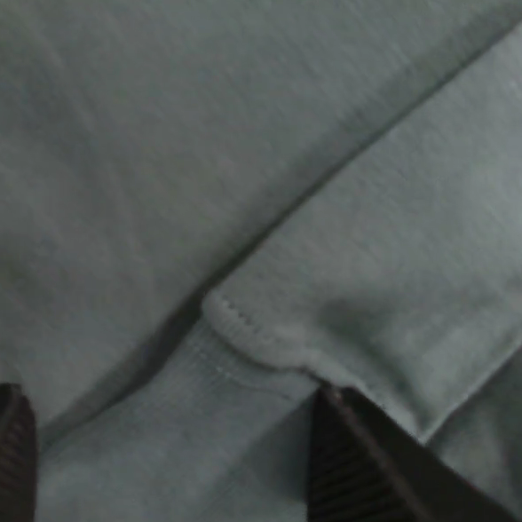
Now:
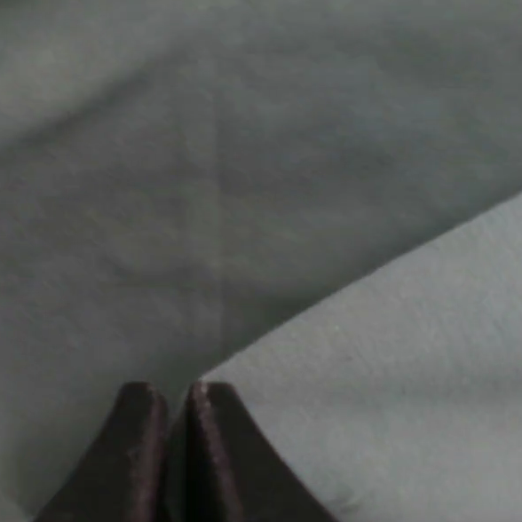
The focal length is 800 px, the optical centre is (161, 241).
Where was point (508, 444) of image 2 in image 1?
out of view
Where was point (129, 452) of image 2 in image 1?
on the gripper
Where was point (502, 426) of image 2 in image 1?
out of view
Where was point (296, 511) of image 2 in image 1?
on the gripper
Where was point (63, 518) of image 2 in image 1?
on the gripper
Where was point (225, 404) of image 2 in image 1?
on the gripper
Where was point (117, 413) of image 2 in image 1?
on the gripper
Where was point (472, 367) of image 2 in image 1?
out of view
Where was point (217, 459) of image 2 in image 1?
on the gripper
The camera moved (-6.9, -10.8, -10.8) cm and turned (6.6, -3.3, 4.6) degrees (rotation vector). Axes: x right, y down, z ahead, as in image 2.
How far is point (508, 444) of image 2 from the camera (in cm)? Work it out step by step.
Same point in image 1: out of view, so can't triangulate
Depth by eye ≈ 14.8 cm
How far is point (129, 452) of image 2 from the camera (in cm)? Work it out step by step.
Same point in image 1: it moves with the camera, so can't triangulate
Depth by eye ≈ 9.3 cm
